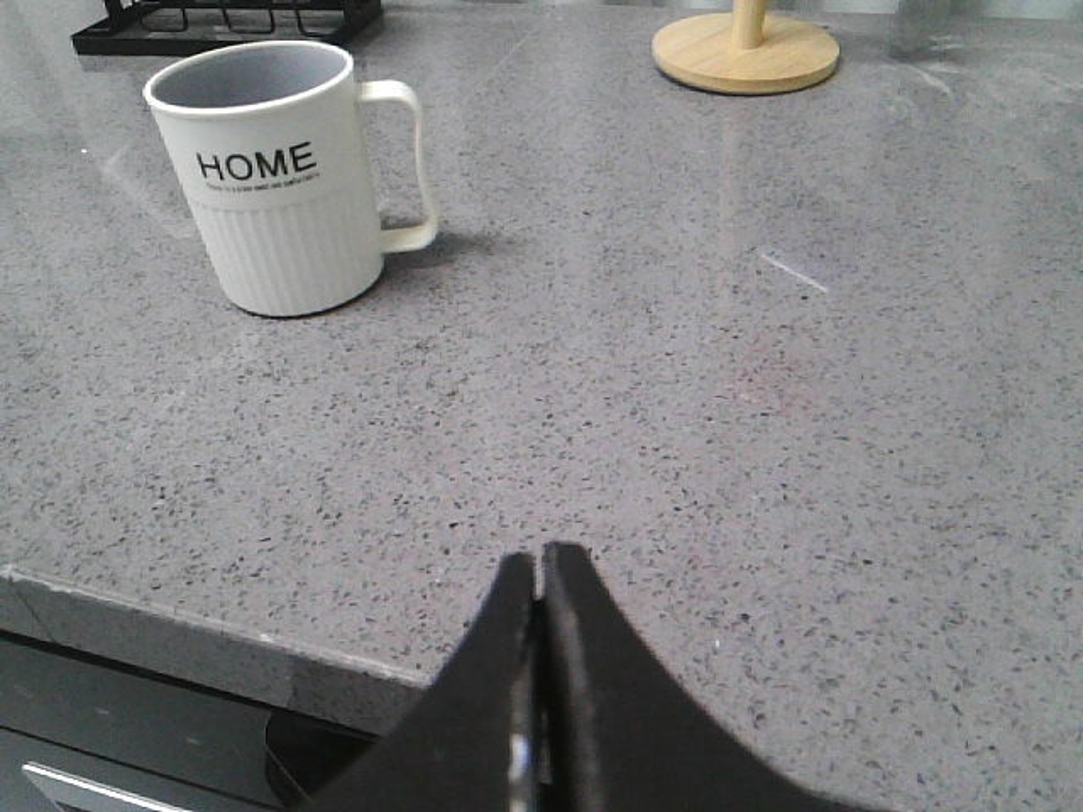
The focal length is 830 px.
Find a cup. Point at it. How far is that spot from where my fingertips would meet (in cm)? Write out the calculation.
Where the fingertips would meet: pixel (553, 613), depth ≈ 11.7 cm
Cup: pixel (258, 119), depth ≈ 30.0 cm
Forward = object depth − fingertip depth = 30.0 − 11.7 = 18.3 cm
Right of the fingertips ≈ -10.5 cm
Down from the fingertips ≈ -12.9 cm
Total distance = √(forward² + right² + down²) = √(18.3² + (-10.5)² + (-12.9)²) = 24.7 cm
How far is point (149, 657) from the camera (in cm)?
25.9
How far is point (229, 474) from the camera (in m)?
0.288
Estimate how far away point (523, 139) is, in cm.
49.6
